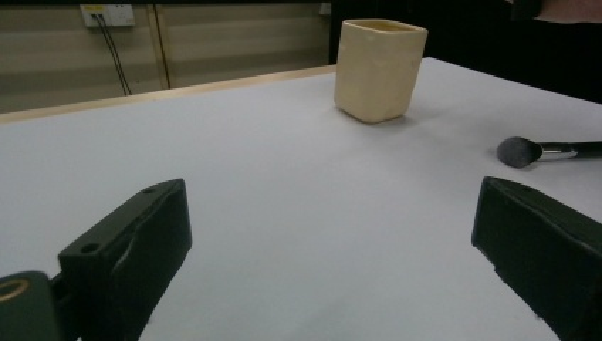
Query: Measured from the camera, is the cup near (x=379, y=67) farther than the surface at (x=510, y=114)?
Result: No.
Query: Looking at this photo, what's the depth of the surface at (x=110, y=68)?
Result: About 1259 mm.
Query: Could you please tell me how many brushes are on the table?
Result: One
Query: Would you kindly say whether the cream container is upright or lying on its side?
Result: Upright
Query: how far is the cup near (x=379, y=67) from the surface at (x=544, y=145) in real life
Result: About 192 mm.
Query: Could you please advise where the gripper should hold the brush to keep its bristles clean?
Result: By its handle
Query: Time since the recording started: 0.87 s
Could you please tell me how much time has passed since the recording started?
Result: 0.87 s
